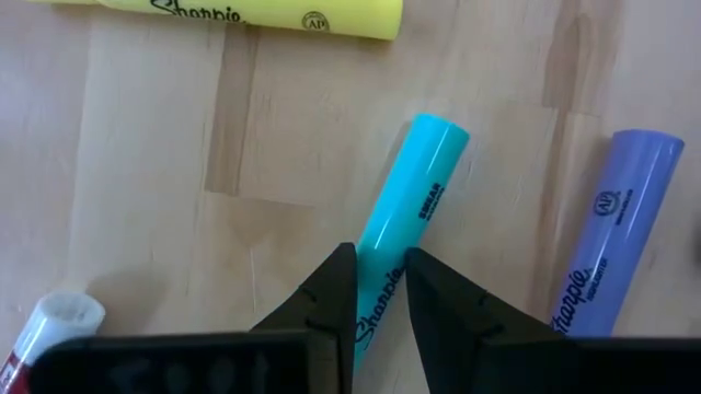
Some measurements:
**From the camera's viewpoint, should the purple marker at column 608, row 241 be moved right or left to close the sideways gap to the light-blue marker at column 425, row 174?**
left

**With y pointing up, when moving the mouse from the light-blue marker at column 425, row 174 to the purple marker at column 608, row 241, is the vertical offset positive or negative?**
negative

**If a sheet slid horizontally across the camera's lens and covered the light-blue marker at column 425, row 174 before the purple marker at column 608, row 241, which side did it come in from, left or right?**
left

